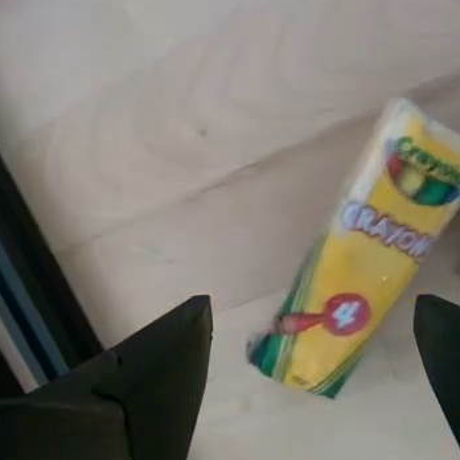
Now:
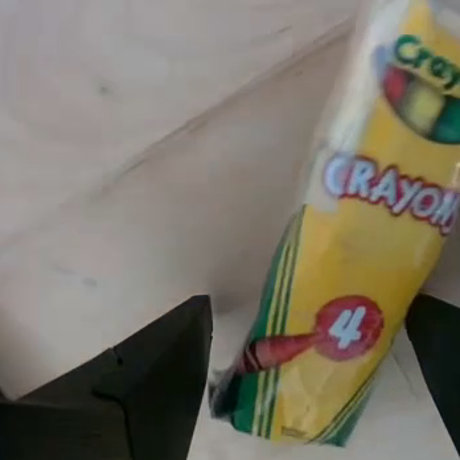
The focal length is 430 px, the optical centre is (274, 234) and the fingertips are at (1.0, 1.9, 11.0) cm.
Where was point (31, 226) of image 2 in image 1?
[135, 217]
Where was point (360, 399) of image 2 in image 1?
[349, 365]
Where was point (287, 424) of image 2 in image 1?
[296, 375]
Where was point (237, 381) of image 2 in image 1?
[267, 339]
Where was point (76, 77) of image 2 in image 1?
[184, 122]
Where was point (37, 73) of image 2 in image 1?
[158, 116]
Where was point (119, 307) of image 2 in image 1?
[188, 281]
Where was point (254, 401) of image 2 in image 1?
[276, 355]
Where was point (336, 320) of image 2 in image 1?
[338, 308]
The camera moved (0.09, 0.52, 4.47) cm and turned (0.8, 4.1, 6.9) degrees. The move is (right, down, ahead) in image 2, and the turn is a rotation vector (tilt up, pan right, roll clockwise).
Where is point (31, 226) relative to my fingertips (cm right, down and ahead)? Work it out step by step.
Same point in image 1: (135, 217)
Lens distortion: small
Corrected for the turn = (135, 217) rotated by (-0.8, -4.1, -6.9) degrees = (100, 242)
Parallax in x = 100 - 31 = 69 px
Pixels from centre = 100 - 274 = -174 px
Depth = (focal length * move right - pixels from centre * move ahead) / parallax = (430 * 0.09 - (-174) * 4.47) / 69 = (38.7 - (-777.78)) / 69 = 816.48 / 69 = 11.8 cm
Right of the camera = (x - centre x) * depth / focal length = (31 - 274) * 11.8 / 430 = -6.7 cm
Down from the camera = (y - centre y) * depth / focal length = (226 - 234) * 11.8 / 430 = -0.2 cm
From the fingertips = (right, down, depth) - fingertips = (-6.7, -0.2, 11.8) - (1.0, 1.9, 11.0) = (-7.7, -2.1, 0.8) cm
Would closing now pinch that exact spot? no
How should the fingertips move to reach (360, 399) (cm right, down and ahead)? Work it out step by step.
Same point in image 1: (349, 365)
Lens distortion: small
Corrected for the turn = (349, 365) rotated by (-0.8, -4.1, -6.9) degrees = (333, 362)
Parallax in y = 362 - 399 = -37 px
Pixels from centre = 362 - 234 = 128 px
Depth = (focal length * move down - pixels from centre * move ahead) / parallax = (430 * 0.52 - 128 * 4.47) / (-37) = (223.6 - 572.16) / (-37) = -348.56 / (-37) = 9.4 cm
Right of the camera = (x - centre x) * depth / focal length = (360 - 274) * 9.4 / 430 = 1.9 cm
Down from the camera = (y - centre y) * depth / focal length = (399 - 234) * 9.4 / 430 = 3.6 cm
From the fingertips = (right, down, depth) - fingertips = (1.9, 3.6, 9.4) - (1.0, 1.9, 11.0) = (0.9, 1.7, -1.6) cm
Would closing now pinch that exact spot? maybe
